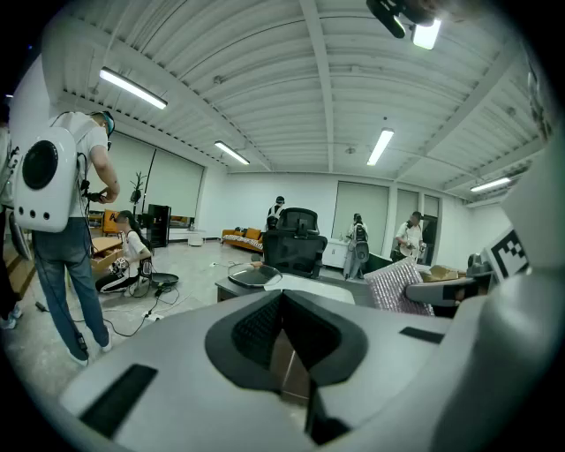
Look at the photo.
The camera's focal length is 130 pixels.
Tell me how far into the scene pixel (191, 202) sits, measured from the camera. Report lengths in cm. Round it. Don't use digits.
Three hundred seventy-nine centimetres
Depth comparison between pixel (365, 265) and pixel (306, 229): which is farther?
Pixel (365, 265)
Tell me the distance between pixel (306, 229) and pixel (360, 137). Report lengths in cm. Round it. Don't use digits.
Two hundred forty-five centimetres
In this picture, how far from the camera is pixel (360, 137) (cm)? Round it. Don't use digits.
Two hundred six centimetres
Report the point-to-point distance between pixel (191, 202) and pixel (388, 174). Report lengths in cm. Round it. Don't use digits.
Six hundred ten centimetres
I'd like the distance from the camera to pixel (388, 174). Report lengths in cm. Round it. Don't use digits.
Three hundred nine centimetres
